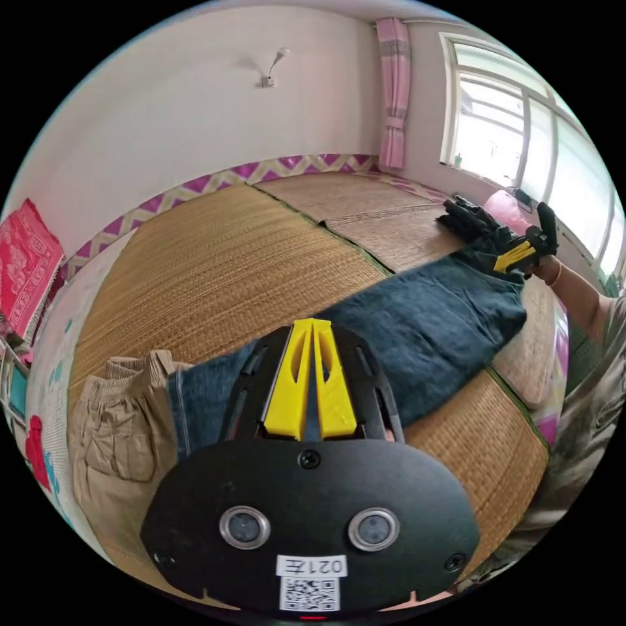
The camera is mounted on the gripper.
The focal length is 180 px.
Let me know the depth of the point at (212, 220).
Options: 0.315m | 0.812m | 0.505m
0.812m
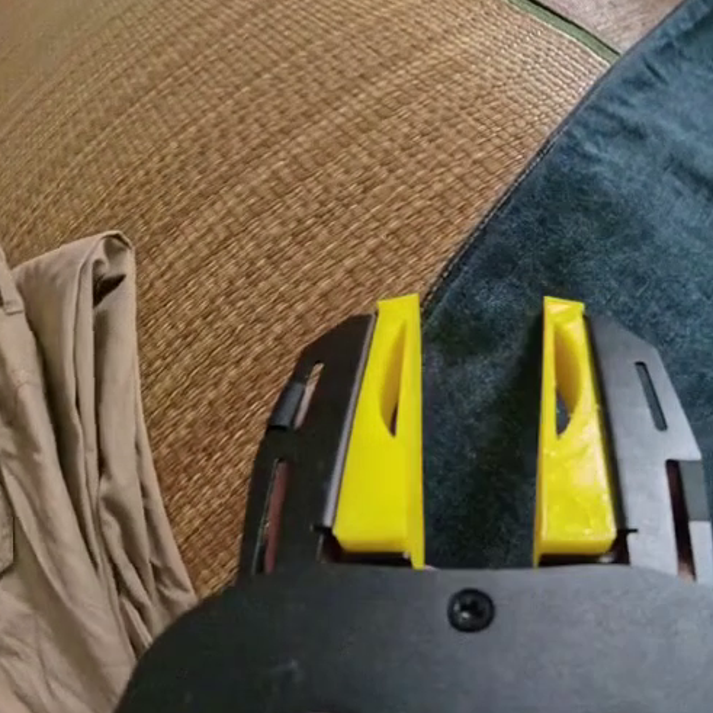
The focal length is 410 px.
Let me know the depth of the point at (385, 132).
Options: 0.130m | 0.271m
0.271m
